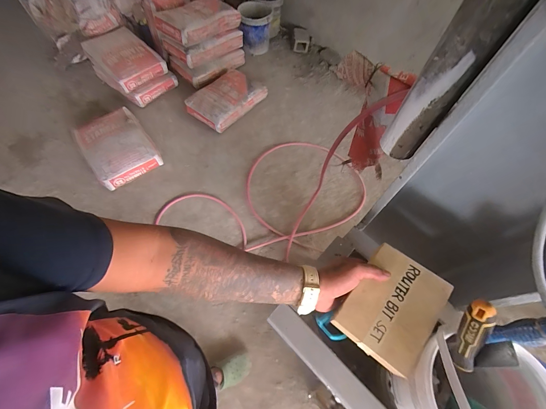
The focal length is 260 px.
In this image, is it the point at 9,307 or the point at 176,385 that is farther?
the point at 176,385

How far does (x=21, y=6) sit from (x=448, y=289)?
290.0 centimetres

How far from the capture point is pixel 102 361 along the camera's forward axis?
0.882 ft

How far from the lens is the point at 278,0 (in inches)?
75.57

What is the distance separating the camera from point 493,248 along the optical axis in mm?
491

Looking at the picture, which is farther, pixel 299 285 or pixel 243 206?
pixel 243 206

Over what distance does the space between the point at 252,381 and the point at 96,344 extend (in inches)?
46.70

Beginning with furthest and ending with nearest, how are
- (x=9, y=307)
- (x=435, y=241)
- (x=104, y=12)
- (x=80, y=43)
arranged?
1. (x=80, y=43)
2. (x=104, y=12)
3. (x=435, y=241)
4. (x=9, y=307)

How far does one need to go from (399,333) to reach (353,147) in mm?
469

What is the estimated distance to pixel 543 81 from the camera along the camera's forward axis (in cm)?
28.8

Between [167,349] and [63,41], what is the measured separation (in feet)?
7.488

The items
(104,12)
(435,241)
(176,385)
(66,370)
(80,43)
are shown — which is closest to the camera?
(66,370)

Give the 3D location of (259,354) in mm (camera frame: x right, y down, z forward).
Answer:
(-69, 757, 1287)

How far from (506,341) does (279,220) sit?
4.330 feet

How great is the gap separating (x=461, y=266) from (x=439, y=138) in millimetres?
409

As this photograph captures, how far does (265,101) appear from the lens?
192.3cm

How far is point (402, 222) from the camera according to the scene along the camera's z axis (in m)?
0.648

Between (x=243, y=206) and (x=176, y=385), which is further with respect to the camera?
(x=243, y=206)

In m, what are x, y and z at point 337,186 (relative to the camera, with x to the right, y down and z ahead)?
(0.435, -0.118, 1.711)

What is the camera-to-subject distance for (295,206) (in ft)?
5.466

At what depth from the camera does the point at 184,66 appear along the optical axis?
1.774m

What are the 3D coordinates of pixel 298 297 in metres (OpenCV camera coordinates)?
(0.040, 0.144, 0.394)

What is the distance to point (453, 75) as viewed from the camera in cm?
29.2
